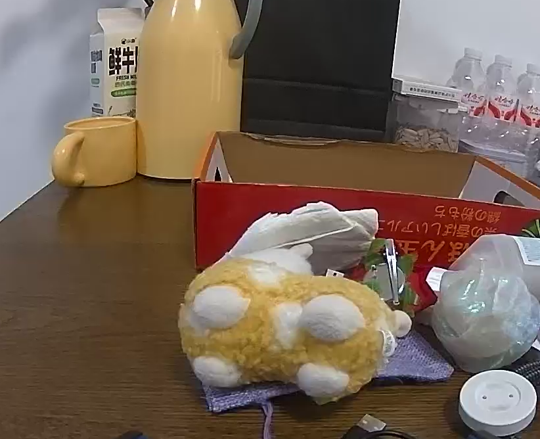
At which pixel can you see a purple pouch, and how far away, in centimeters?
[416,365], 25.5 centimeters

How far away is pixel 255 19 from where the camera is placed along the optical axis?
556 millimetres

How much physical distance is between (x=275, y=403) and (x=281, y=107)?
56.1 cm

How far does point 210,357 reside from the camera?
21.4cm

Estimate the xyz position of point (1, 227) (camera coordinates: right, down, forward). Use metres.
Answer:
(-0.279, -0.004, 0.459)

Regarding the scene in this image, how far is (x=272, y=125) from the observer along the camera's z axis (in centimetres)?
73.7

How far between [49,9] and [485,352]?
87.4 centimetres

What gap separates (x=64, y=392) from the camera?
0.232 m

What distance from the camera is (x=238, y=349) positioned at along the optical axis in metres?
0.211

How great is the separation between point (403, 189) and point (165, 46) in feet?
1.103

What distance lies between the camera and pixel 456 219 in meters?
0.361

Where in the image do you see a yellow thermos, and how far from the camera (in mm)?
(190, 73), 573 mm

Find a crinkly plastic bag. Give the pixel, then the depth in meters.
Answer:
(485, 316), 0.243 meters

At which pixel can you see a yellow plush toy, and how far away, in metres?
(285,329), 0.204 metres

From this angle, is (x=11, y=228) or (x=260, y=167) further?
(x=260, y=167)

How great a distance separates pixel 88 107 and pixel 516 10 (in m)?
0.786

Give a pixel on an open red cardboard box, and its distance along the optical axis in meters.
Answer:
[289,194], 0.349 meters

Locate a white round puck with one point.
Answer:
(496, 401)

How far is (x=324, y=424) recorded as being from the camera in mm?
221

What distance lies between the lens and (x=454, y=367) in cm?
26.6

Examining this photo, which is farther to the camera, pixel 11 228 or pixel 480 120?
pixel 480 120

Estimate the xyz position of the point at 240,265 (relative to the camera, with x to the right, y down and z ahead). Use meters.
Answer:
(-0.014, 0.021, 0.228)

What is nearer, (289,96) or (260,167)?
(260,167)
